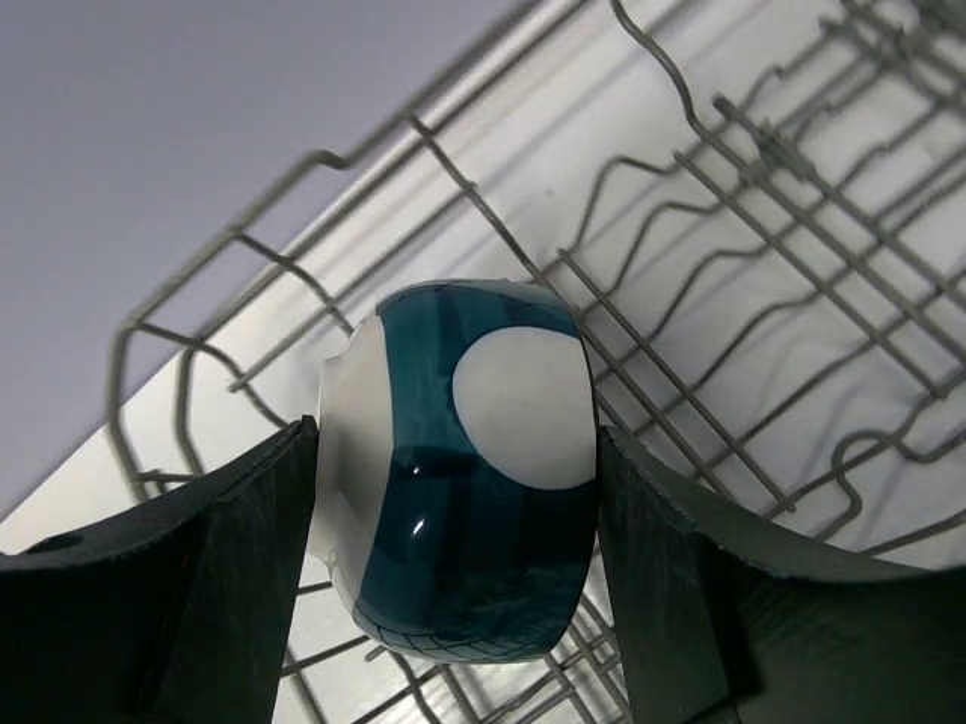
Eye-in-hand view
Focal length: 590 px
**Please work out how wide the mug is.**
64mm

